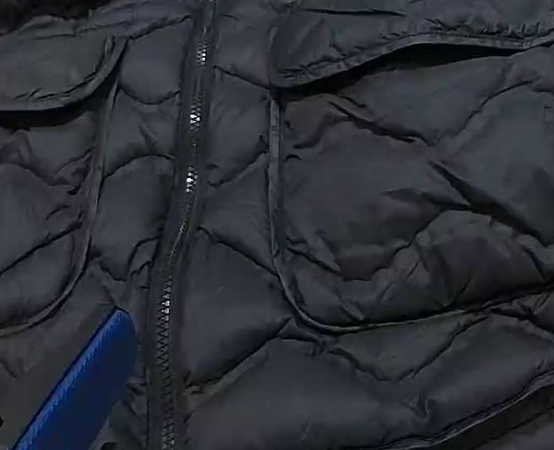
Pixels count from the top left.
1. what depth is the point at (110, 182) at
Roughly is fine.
The depth is 11 inches.
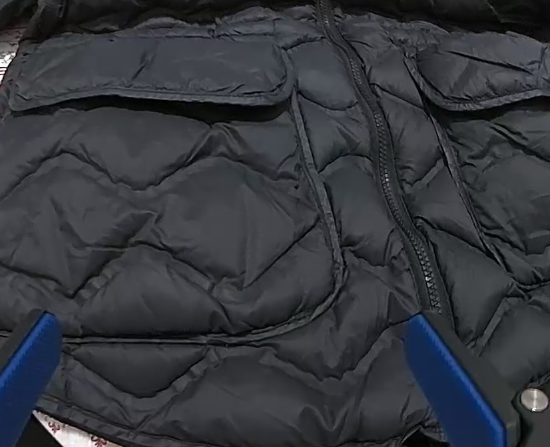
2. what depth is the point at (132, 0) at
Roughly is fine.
The depth is 12 inches.
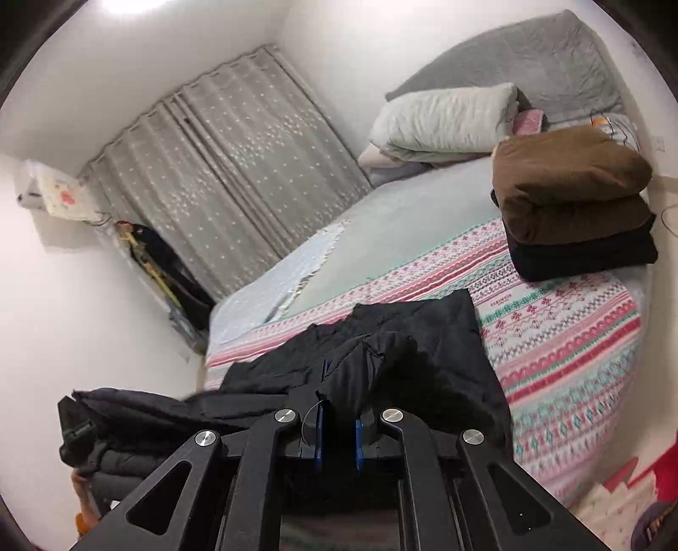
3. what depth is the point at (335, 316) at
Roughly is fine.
The depth is 26 inches.
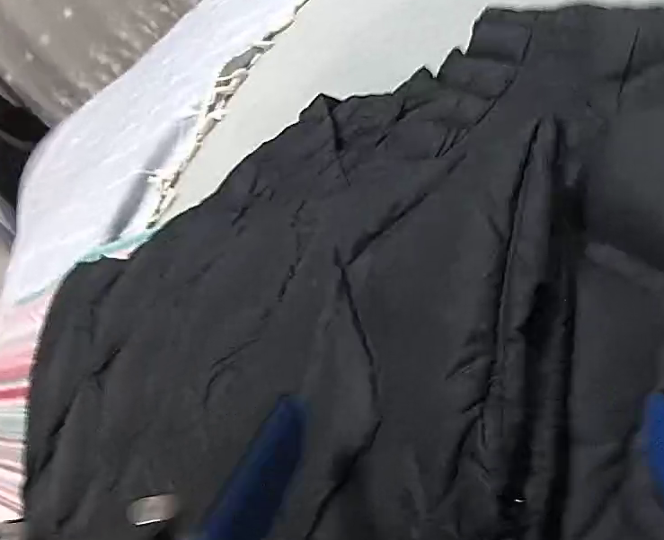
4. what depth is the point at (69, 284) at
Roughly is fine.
The depth is 16 inches.
